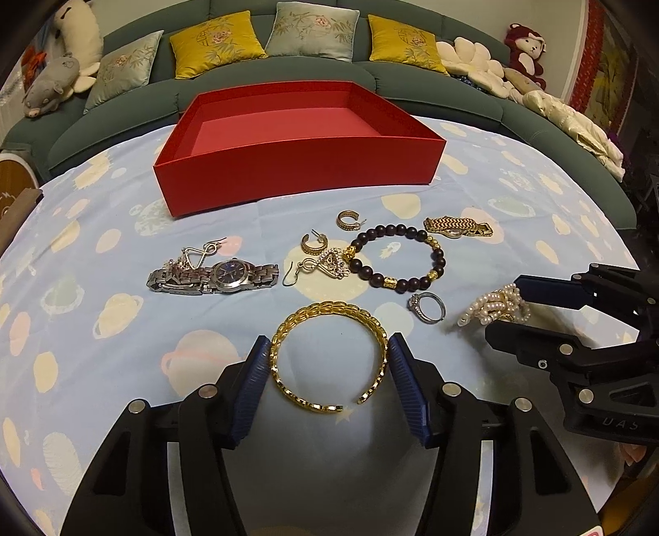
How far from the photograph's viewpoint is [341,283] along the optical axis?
15.1cm

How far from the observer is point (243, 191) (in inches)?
7.15

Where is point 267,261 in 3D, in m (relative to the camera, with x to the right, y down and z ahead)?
(-0.039, -0.004, 0.157)

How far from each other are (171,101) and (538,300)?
1.02 m

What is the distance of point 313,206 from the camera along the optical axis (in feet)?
0.63

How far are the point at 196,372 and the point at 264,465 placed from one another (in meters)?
0.06

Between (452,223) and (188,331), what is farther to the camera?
(452,223)

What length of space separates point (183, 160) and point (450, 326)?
20.1 centimetres

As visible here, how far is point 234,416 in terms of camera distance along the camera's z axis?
2.64 inches

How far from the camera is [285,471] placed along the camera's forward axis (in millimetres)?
85

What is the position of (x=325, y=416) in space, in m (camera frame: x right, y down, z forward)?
(-0.002, 0.068, 0.103)

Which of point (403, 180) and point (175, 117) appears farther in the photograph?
point (175, 117)

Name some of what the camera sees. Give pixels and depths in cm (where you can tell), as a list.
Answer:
- dark bead bracelet (396, 260)
- silver ring (427, 305)
- gold watch (456, 226): 18.6 cm
- red box (297, 164): 17.8 cm
- gold bangle (330, 355)
- silver watch (218, 276): 14.3 cm

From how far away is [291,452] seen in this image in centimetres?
9.1

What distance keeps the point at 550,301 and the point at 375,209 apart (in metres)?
0.15

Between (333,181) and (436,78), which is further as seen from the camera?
(436,78)

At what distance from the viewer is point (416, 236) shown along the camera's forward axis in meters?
0.18

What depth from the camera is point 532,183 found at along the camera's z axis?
0.29 m
